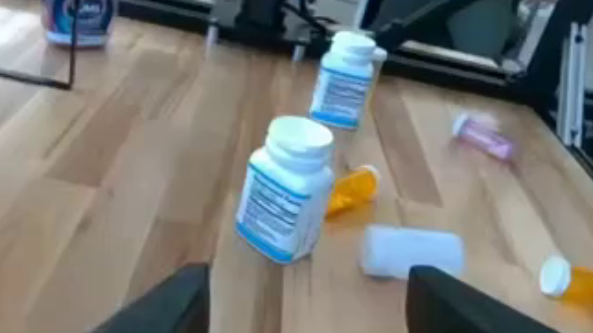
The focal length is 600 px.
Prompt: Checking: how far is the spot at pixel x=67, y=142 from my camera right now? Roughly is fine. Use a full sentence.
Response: In this image, the depth of the spot at pixel x=67, y=142 is roughly 45 centimetres.

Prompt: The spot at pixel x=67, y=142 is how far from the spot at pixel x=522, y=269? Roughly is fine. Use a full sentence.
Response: Measured point to point, the spot at pixel x=522, y=269 and the spot at pixel x=67, y=142 are 35 centimetres apart.

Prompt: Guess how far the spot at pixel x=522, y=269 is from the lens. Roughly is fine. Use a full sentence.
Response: The camera's distance to the spot at pixel x=522, y=269 comes out to 44 centimetres.

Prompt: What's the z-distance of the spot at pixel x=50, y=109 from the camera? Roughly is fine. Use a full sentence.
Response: Seen from the camera, the spot at pixel x=50, y=109 lies at a depth of 49 centimetres.

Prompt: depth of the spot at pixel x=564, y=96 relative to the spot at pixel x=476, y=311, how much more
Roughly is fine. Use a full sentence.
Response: The camera's distance to the spot at pixel x=564, y=96 is greater than its distance to the spot at pixel x=476, y=311 by 65 centimetres.

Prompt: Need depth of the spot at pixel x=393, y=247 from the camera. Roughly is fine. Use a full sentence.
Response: The depth of the spot at pixel x=393, y=247 is 38 centimetres.

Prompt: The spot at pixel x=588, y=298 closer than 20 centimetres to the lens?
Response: no

